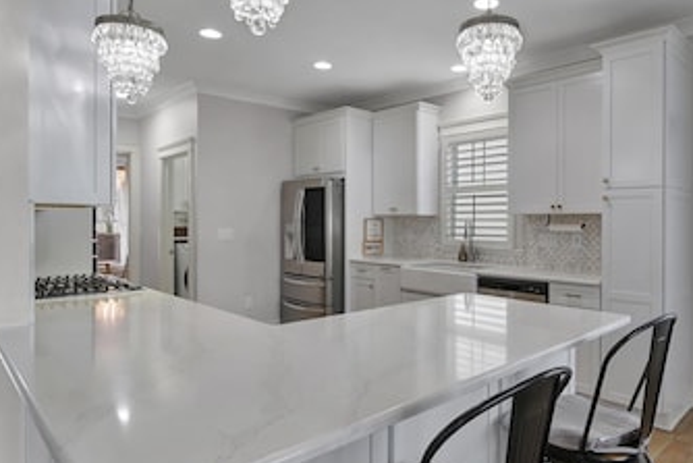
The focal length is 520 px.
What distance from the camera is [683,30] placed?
3.23m

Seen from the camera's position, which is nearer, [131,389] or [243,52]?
[131,389]

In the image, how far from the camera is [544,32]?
358 centimetres

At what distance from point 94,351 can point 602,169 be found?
311cm

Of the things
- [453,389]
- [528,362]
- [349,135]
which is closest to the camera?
[453,389]

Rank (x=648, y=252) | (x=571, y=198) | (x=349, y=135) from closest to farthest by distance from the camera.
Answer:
(x=648, y=252) < (x=571, y=198) < (x=349, y=135)

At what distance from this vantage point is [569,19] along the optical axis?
3348mm

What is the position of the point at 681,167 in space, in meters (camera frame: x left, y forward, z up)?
(-2.19, 3.08, 0.42)

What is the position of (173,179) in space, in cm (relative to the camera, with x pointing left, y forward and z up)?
(190, 628, 59)

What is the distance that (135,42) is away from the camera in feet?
6.57

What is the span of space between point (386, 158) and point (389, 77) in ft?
2.59

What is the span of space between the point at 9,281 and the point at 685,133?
3.68m

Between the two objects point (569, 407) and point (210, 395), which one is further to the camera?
point (569, 407)

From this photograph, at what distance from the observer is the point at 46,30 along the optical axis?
7.13 feet

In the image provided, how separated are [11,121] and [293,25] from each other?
85.1 inches

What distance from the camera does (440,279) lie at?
4256 mm

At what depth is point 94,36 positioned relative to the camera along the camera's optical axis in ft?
6.63

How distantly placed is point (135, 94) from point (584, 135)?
2.89m

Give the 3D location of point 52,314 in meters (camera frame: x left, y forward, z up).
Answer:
(1.12, 2.22, -0.33)

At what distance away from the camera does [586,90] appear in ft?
11.6

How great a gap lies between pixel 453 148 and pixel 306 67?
1.53 metres

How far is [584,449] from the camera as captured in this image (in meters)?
1.39

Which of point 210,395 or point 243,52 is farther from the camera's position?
point 243,52
